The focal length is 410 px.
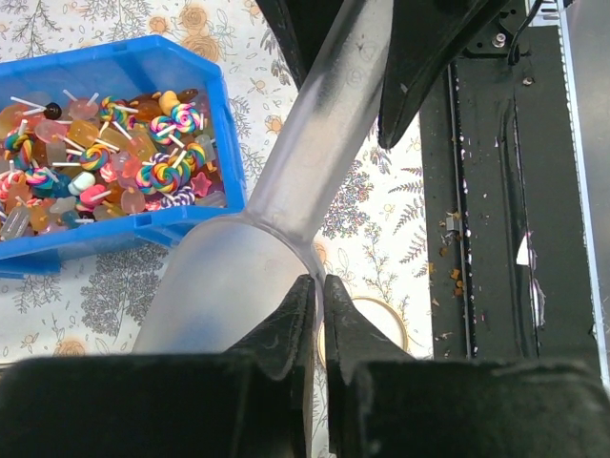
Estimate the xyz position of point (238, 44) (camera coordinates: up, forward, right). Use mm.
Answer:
(200, 450, -71)

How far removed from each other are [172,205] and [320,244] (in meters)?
0.144

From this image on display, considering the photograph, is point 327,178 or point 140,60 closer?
point 327,178

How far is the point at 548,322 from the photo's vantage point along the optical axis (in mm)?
383

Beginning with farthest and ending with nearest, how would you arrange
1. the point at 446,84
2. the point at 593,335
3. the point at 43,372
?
the point at 446,84 → the point at 593,335 → the point at 43,372

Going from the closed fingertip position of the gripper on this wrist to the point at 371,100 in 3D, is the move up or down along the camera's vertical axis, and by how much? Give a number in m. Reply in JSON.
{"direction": "up", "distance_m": 0.060}

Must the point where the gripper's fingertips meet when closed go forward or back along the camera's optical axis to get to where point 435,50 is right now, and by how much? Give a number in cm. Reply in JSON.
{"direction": "back", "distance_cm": 5.8}

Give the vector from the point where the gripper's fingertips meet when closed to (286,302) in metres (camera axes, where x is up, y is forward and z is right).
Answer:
(0.000, -0.037, -0.011)

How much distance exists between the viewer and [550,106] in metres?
0.421

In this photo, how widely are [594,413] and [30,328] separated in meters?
0.479

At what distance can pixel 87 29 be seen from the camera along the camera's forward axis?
0.459 meters

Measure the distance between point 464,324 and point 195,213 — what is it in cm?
28.1

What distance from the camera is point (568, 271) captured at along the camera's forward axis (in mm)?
391

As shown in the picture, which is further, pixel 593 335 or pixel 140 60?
pixel 593 335

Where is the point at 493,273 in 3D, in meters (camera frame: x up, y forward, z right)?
(-0.044, 0.397, 0.188)

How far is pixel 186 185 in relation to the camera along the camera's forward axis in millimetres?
378

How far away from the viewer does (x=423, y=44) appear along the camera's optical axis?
0.090 meters

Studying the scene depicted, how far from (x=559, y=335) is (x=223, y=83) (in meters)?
0.403

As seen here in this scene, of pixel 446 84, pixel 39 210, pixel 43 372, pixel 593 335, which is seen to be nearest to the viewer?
pixel 43 372

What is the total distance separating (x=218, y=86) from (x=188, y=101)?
0.032m

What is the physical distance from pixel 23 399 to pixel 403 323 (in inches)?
14.92

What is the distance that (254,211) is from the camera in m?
0.137

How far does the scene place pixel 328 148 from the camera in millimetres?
127

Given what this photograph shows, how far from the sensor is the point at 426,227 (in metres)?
0.409

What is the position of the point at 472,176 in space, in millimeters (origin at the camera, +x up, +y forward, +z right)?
(54, 415, 173)

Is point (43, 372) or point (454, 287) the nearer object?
point (43, 372)

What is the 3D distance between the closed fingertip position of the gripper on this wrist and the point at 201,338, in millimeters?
45
